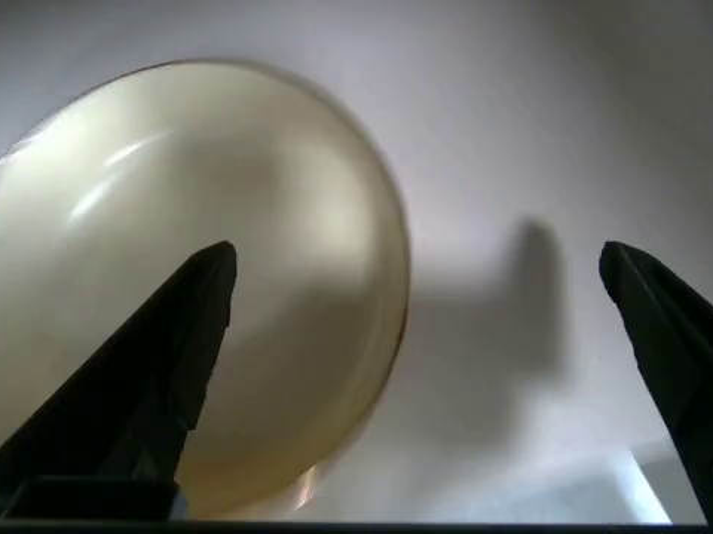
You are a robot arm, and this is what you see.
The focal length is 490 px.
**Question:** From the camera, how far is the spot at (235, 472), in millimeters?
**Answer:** 165 millimeters

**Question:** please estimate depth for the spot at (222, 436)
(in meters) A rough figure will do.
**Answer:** 0.17 meters

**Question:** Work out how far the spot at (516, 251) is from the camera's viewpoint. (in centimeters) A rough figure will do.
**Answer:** 16 centimeters

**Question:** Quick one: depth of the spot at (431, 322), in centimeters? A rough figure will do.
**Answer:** 16 centimeters

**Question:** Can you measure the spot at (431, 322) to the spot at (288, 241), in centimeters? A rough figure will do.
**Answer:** 6 centimeters

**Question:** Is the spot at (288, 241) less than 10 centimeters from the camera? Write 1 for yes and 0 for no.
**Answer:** 0

